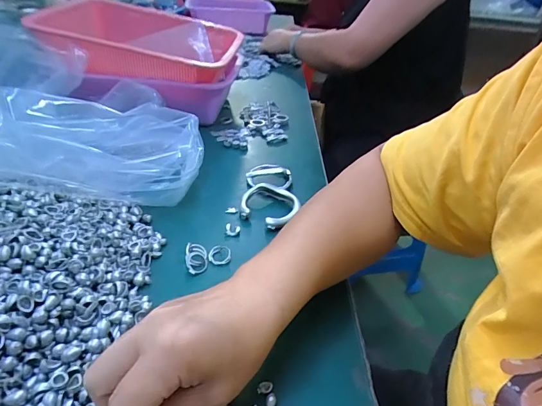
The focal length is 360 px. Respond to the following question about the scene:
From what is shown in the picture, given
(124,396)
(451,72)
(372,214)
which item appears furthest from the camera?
(451,72)

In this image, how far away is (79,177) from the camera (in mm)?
366

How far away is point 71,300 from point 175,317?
12.3cm

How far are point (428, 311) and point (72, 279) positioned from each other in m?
1.19

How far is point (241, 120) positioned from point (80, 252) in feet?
1.22

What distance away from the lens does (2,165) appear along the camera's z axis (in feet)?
1.11

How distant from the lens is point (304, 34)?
78.1cm

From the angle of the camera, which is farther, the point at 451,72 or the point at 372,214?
the point at 451,72

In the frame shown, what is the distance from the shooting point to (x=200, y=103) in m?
0.55

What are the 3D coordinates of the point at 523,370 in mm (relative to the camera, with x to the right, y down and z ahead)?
(124, 83, 179)

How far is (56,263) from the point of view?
297 mm

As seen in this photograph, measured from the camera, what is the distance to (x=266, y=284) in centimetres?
24.3

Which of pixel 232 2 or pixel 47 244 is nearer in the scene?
pixel 47 244

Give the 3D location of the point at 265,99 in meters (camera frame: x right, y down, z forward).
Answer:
(-0.010, -0.194, 0.680)

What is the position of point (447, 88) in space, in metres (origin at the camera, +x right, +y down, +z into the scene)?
(0.416, -0.269, 0.859)

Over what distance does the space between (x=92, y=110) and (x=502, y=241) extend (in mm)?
397

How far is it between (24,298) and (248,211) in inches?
8.57

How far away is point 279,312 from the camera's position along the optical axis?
0.24 metres

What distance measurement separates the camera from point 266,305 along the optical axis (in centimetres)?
23.2

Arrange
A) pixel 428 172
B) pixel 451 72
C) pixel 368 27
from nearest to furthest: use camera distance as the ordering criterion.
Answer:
pixel 428 172
pixel 368 27
pixel 451 72

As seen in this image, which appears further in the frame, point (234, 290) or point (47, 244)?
point (47, 244)

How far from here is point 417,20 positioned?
714 millimetres

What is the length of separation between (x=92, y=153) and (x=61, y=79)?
25.4cm
